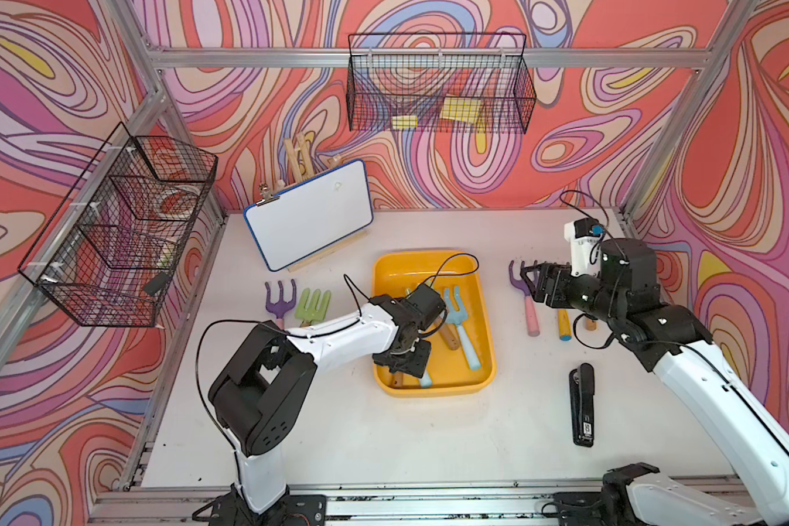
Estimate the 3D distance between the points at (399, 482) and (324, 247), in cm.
57.1
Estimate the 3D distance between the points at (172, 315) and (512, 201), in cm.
94.7
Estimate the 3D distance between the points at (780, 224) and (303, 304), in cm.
96.1
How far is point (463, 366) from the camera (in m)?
0.930
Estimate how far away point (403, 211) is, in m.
1.262
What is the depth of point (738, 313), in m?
0.841
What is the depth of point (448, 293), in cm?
102.3
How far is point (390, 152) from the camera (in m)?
1.124
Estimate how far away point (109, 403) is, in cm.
81.9
